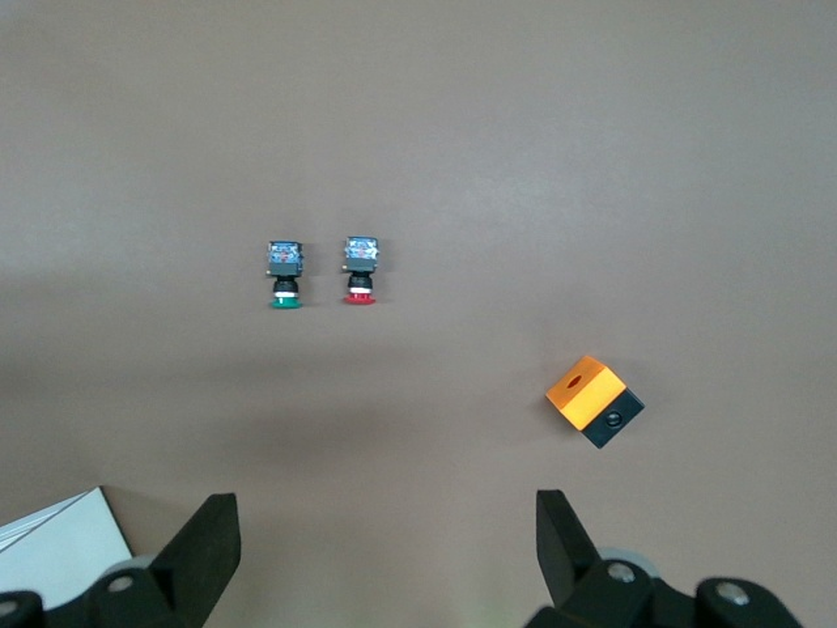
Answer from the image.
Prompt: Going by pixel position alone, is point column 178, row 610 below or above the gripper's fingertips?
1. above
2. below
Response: 2

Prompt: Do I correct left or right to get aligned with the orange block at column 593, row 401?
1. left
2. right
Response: 2

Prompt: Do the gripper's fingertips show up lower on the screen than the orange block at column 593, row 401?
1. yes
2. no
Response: 1

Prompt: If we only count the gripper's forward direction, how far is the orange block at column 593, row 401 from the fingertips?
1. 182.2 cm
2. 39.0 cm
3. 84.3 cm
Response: 2

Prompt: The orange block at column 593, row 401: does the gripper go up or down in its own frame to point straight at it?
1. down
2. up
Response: 1

